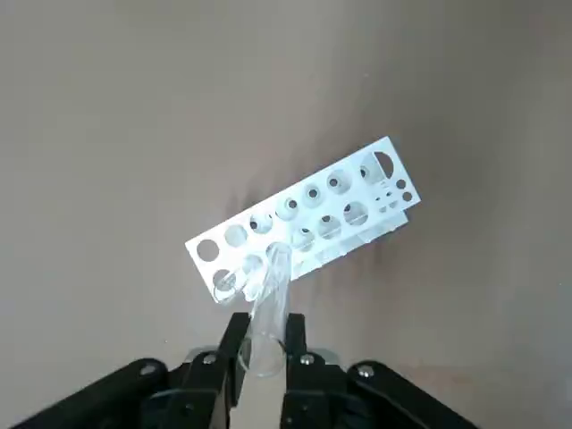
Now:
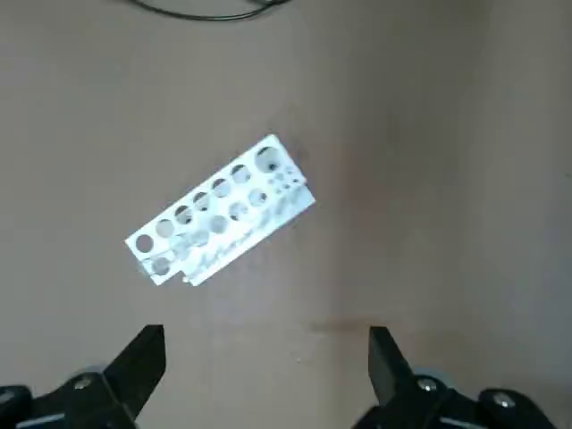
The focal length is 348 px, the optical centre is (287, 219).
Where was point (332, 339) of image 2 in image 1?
hidden
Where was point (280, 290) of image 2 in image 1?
[347, 319]
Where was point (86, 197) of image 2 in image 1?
[137, 181]
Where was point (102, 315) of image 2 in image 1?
[138, 317]
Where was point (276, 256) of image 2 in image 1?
[349, 278]
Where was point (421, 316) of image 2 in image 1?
[511, 373]
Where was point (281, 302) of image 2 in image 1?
[347, 333]
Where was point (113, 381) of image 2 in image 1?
on the gripper
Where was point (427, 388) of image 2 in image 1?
on the gripper
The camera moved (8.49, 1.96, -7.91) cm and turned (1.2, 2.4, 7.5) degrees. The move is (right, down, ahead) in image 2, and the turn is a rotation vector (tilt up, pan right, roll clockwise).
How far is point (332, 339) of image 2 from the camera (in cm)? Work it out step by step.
Same point in image 1: hidden, so can't triangulate
Depth by eye ≈ 52.0 cm
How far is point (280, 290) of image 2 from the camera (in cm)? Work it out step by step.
Same point in image 1: (347, 319)
Lens distortion: small
Corrected for the turn = (347, 319) rotated by (-1.2, -2.4, -7.5) degrees = (345, 318)
Disparity in x = 345 - 280 = 65 px
Pixels from centre = 345 - 287 = 58 px
Depth = (focal length × move right - pixels from centre × move ahead) / disparity = (348 × 8.49 - 58 × (-7.91)) / 65 = (2954.52 - (-458.78)) / 65 = 3413.3 / 65 = 52.5 cm
